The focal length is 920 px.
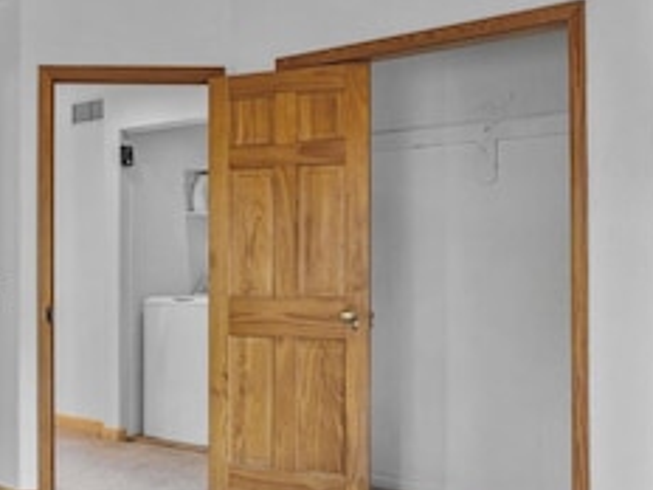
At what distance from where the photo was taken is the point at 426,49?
3.99 metres

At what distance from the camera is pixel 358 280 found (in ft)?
13.2

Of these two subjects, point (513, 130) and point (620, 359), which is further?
point (513, 130)

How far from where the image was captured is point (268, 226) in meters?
4.16

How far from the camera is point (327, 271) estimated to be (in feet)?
13.3

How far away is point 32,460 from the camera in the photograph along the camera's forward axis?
406cm

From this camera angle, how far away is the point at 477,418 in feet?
14.9

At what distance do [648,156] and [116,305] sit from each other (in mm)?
3332

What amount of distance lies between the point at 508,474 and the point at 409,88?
188cm

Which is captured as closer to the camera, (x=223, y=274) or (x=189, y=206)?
(x=223, y=274)

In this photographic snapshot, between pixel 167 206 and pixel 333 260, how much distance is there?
233 cm

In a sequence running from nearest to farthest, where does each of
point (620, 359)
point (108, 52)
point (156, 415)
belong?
point (620, 359)
point (108, 52)
point (156, 415)

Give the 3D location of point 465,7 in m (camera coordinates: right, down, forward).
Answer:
(0.53, -0.95, 3.85)

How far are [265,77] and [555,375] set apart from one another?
185cm

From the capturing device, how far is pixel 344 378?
4037 millimetres

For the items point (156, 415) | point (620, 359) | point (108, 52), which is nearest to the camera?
point (620, 359)

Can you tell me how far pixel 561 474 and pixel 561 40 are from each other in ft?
6.27

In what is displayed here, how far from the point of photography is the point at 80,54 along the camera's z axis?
417cm

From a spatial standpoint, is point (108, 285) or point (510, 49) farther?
point (108, 285)

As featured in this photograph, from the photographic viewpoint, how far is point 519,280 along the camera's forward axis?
442 centimetres

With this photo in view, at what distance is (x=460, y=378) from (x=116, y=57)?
7.32 feet

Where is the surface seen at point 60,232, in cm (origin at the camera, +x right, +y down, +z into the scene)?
(-177, -9, 591)

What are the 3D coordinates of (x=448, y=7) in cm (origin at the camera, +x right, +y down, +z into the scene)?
(47, -96, 389)
